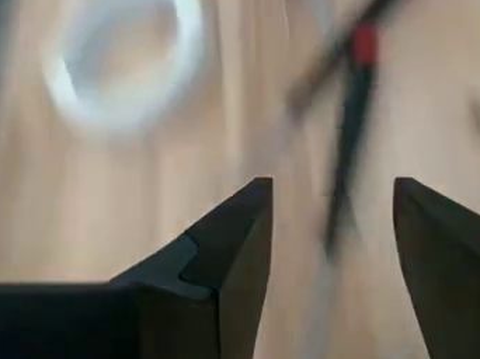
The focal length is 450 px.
1. As the wrist camera sees it, which direction, left or right, brings the gripper toward contact with the tape roll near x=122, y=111?
1) right 2) left
2
2. When listing objects in order starting from the image's right edge, does the tape roll come before or after the gripper?
1) before 2) after
2
